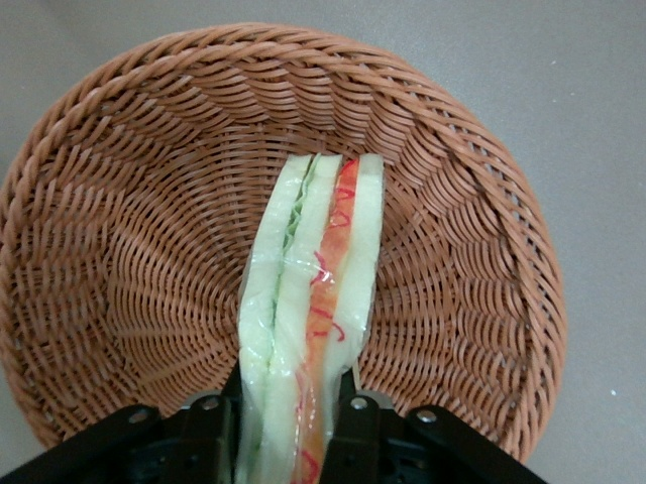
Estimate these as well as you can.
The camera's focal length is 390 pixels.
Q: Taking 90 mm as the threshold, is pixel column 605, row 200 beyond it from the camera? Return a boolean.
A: True
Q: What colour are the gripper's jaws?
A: The gripper's jaws are black.
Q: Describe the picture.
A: A black gripper holds a plastic-wrapped sandwich over a round, empty wicker basket.
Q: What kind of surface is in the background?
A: It is a plain, smooth grey surface.
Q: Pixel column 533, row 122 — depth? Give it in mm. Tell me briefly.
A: Around 209 mm.
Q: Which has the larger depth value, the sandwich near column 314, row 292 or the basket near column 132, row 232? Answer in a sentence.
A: The basket, it's more distant.
